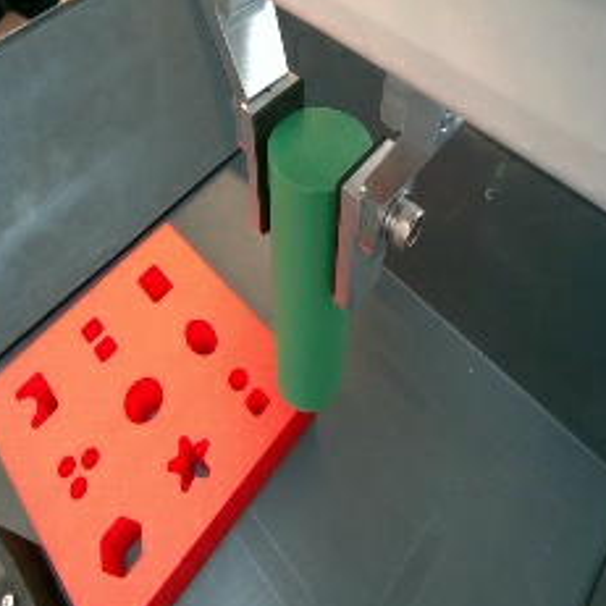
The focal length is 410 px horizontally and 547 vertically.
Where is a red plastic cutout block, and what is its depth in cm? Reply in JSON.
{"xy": [121, 428], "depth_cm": 35.8}
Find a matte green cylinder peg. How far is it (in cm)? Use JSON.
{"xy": [313, 258], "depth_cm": 13.4}
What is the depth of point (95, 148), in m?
0.487
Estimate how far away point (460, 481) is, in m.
0.377
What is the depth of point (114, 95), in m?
0.496
